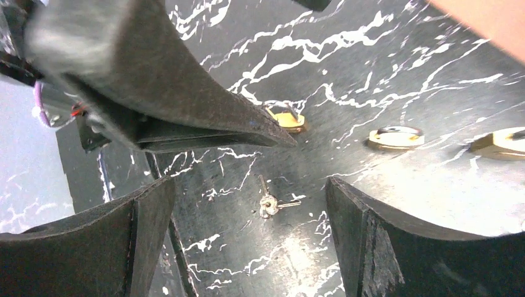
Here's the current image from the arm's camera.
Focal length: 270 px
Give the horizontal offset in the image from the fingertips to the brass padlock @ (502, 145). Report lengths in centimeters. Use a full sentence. The side-to-side move that centers the gripper on the brass padlock @ (502, 145) is 16.8 centimeters right.
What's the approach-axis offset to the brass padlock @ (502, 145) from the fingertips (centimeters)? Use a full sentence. The forward offset of the brass padlock @ (502, 145) from the gripper's fingertips along the tool axis is 3.2 centimeters.
